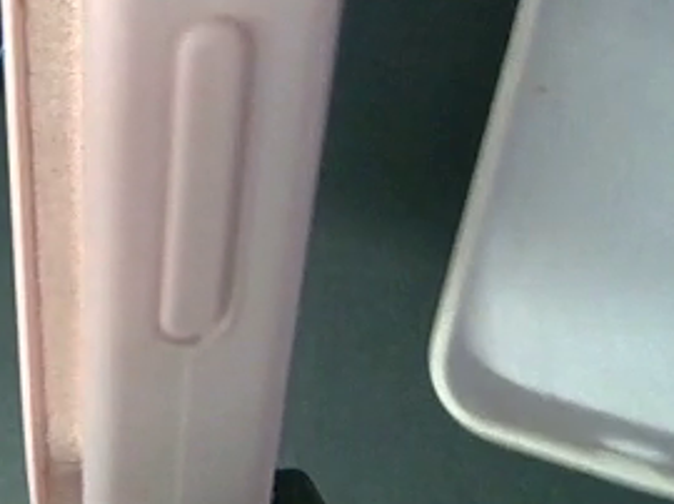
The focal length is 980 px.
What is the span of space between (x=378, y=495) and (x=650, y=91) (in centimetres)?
9.3

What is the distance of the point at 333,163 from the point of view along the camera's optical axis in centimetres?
19.4

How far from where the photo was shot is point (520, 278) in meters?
0.189

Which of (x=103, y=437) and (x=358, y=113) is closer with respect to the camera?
(x=103, y=437)

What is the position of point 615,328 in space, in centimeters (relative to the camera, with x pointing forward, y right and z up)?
(18.8, 4.9, -1.3)

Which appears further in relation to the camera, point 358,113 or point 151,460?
point 358,113

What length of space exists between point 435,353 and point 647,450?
0.134ft

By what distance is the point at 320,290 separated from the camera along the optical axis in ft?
0.649

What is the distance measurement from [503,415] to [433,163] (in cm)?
4.9

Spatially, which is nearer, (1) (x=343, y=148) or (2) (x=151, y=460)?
(2) (x=151, y=460)

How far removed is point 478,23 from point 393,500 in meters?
0.095

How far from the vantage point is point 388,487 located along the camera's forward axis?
20.2 cm

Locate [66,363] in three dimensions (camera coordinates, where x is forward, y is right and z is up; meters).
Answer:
(0.124, -0.035, -0.014)

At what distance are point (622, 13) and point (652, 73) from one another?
0.012 metres

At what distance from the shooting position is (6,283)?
0.682 ft

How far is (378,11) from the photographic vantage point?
0.620 feet

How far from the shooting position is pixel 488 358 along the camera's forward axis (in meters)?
0.192

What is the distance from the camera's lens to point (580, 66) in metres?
0.183

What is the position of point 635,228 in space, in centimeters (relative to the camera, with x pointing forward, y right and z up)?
(18.5, 5.3, 0.5)

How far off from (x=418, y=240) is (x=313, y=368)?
0.033 metres

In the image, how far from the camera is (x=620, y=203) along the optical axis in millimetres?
185
